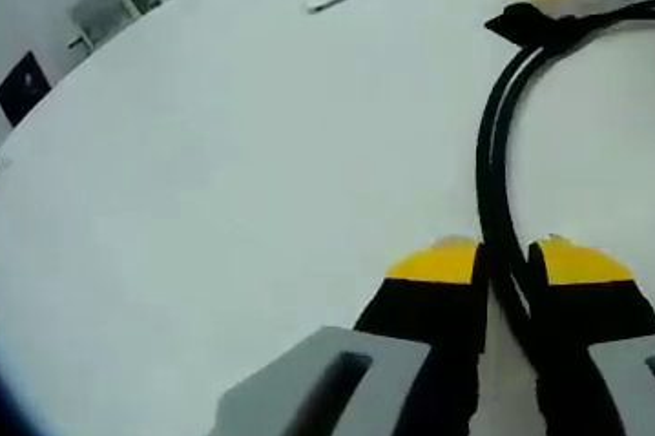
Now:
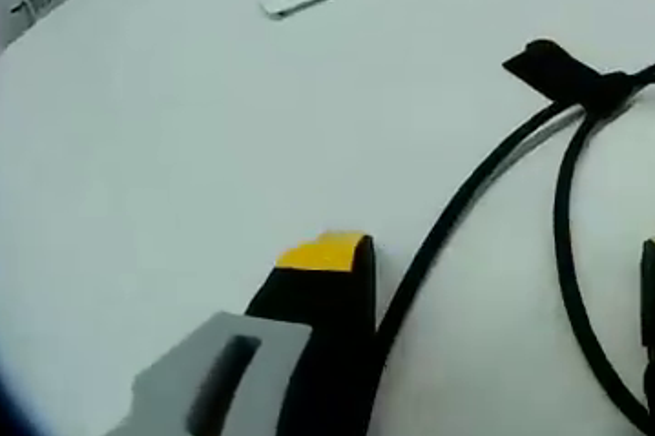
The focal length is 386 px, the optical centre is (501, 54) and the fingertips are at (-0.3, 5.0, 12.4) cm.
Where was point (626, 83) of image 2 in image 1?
[581, 25]
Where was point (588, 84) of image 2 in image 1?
[551, 32]
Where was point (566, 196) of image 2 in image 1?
[504, 136]
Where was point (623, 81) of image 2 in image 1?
[578, 24]
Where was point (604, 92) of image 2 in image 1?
[561, 34]
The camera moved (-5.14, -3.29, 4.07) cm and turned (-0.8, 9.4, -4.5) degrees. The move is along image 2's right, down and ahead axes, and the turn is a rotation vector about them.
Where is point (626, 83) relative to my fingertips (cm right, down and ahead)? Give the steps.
Match in image 1: (581, 25)
Lens distortion: small
With the camera's turn undone = (581, 25) rotated by (0.8, -9.4, 4.5) degrees = (519, 24)
Parallax in x = 519 − 626 = -107 px
Pixels from centre = 519 − 501 = 18 px
Depth = (focal length × move right − pixels from centre × move ahead) / parallax = (386 × (-5.14) − 18 × 4.07) / (-107) = (-1984.04 − 73.26) / (-107) = -2057.3 / (-107) = 19.2 cm
Right of the camera ≈ 6.5 cm
Down from the camera ≈ 1.5 cm
From the fingertips = (right, down, depth) − fingertips = (6.5, 1.5, 19.2) − (-0.3, 5.0, 12.4) = (6.8, -3.5, 6.8) cm
Would the fingertips close on that exact spot? no
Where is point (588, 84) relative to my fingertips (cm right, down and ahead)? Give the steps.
Match in image 1: (551, 32)
Lens distortion: small
With the camera's turn undone = (551, 32) rotated by (0.8, -9.4, 4.5) degrees = (489, 28)
Parallax in x = 489 − 588 = -99 px
Pixels from centre = 489 − 501 = -12 px
Depth = (focal length × move right − pixels from centre × move ahead) / parallax = (386 × (-5.14) − (-12) × 4.07) / (-99) = (-1984.04 − (-48.84)) / (-99) = -1935.2 / (-99) = 19.5 cm
Right of the camera = (x − centre x) × depth / focal length = (588 − 501) × 19.5 / 386 = 4.4 cm
Down from the camera = (y − centre y) × depth / focal length = (84 − 54) × 19.5 / 386 = 1.5 cm
From the fingertips = (right, down, depth) − fingertips = (4.4, 1.5, 19.5) − (-0.3, 5.0, 12.4) = (4.7, -3.5, 7.1) cm
Would the fingertips close on that exact spot? no
